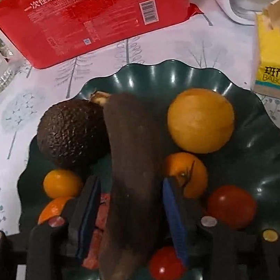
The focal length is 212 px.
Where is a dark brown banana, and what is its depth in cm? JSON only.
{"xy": [130, 176], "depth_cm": 12.5}
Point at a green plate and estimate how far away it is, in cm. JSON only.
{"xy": [269, 144], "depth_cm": 14.4}
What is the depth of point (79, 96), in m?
0.229
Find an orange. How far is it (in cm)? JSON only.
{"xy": [200, 121], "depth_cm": 14.5}
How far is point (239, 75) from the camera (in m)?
0.216
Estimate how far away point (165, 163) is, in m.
0.146
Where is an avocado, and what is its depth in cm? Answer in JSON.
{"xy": [70, 132], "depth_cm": 16.7}
